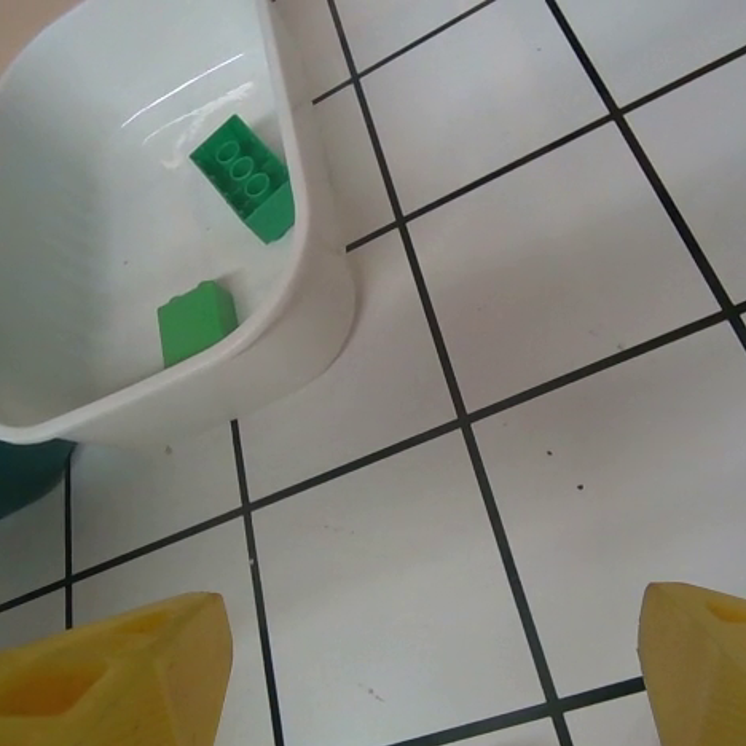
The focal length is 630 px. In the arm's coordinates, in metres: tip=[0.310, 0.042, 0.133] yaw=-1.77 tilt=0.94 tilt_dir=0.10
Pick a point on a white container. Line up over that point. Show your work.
White container: pixel (316, 305)
Going straight down, the gripper lands at: (580, 645)
Offset right in the picture ≈ -0.073 m
Offset up in the picture ≈ 0.116 m
Picture right, in the arm's axes = (cos(yaw), sin(yaw)) = (cos(-1.77), sin(-1.77)) = (-0.198, -0.980)
Picture up, in the arm's axes = (-sin(yaw), cos(yaw)) = (0.980, -0.198)
Move = offset right × picture right + offset up × picture up = -0.073 × (-0.198, -0.980) + 0.116 × (0.980, -0.198) = (0.128, 0.049) m
New position = tip + move = (0.310, 0.042) + (0.128, 0.049) = (0.438, 0.091) m
Length of the move = √(0.128² + 0.049²) = 0.137 m
Lined up to begin with (within 0.02 m)? 0.137 ≥ 0.02, so no
